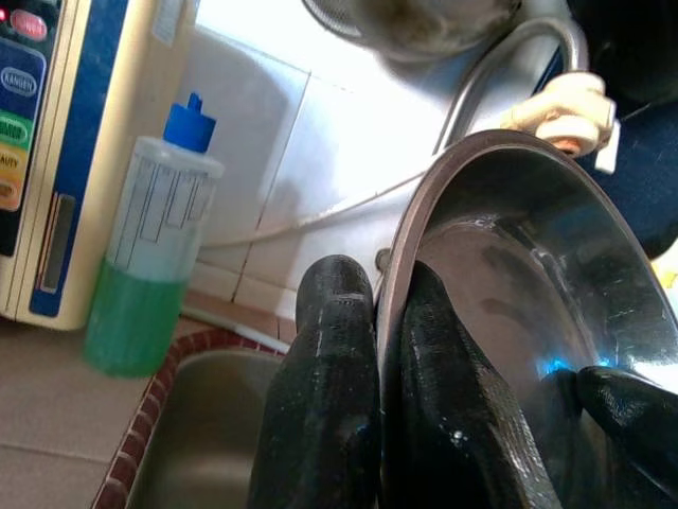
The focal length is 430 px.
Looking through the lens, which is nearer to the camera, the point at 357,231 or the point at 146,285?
the point at 146,285

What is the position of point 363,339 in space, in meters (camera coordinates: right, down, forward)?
(0.004, 0.013, 0.067)

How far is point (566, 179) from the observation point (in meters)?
0.167

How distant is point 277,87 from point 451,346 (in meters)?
0.427

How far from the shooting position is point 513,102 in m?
0.476

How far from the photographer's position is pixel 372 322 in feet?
0.248

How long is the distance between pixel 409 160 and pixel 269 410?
45.3cm

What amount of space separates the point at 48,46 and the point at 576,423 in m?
0.337

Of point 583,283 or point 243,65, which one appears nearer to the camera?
point 583,283

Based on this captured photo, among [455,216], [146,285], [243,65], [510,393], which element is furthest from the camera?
[243,65]

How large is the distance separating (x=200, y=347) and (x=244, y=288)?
0.357ft

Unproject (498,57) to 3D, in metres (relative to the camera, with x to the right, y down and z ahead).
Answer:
(0.158, -0.199, 0.426)

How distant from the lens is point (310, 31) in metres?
0.431

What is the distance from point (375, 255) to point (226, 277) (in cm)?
17.4

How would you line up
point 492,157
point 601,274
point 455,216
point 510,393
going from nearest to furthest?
point 510,393 < point 492,157 < point 455,216 < point 601,274

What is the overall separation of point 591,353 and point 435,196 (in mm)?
144

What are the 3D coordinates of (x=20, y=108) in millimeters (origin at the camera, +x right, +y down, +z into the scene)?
(-191, -87, 252)

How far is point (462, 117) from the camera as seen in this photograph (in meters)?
0.461

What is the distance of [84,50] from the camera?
9.83 inches

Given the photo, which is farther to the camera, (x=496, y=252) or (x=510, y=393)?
(x=496, y=252)

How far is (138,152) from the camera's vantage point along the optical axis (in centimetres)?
27.2

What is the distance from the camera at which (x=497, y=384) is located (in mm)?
62

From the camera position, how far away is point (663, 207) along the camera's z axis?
500mm
